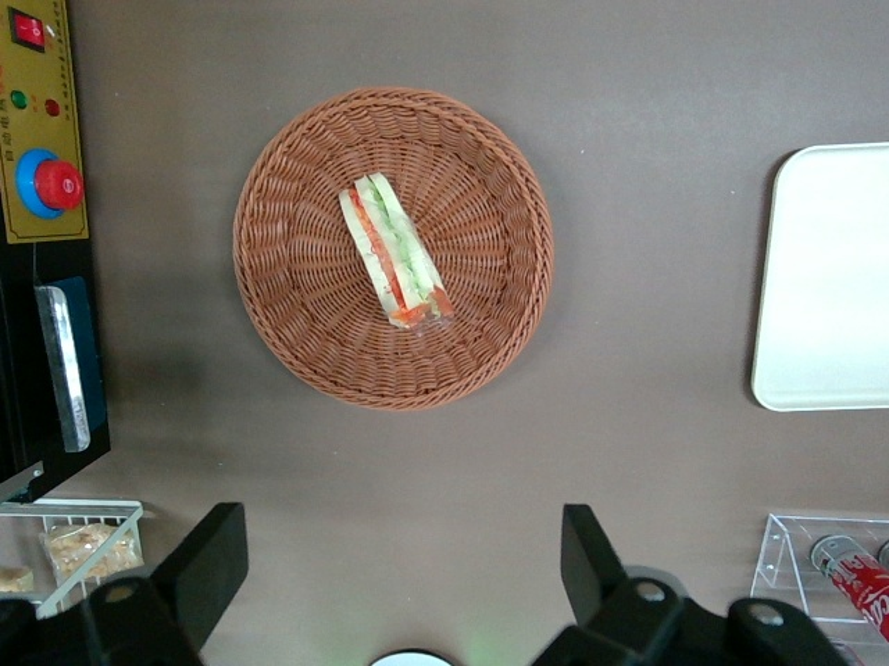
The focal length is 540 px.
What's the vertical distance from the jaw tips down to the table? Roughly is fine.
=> The drop is 402 mm.
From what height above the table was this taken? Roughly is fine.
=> It's 544 mm up.
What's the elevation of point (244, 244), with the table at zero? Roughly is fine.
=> It's 50 mm up.
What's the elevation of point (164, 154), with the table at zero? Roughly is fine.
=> Its height is 0 mm.
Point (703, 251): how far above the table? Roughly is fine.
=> It's 0 mm up.
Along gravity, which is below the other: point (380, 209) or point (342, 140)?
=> Point (342, 140) is lower.
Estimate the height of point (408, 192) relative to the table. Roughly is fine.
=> Its height is 16 mm.
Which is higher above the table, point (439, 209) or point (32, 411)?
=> It's point (32, 411).
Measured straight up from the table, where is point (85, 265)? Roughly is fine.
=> It's 30 mm up.
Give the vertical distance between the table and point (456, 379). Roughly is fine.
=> Its height is 49 mm.
